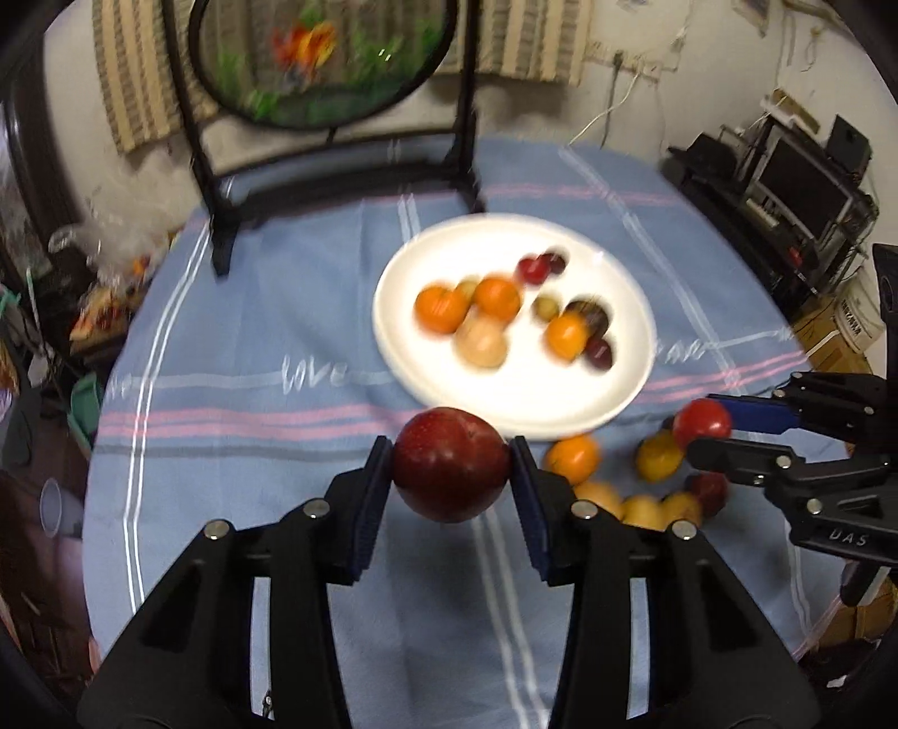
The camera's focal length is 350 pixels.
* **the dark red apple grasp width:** 4.0 centimeters
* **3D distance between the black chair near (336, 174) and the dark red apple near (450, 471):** 41.5 centimeters
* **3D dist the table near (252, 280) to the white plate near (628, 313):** 40.7 centimeters
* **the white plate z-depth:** 30.8 centimeters
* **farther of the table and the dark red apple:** the table
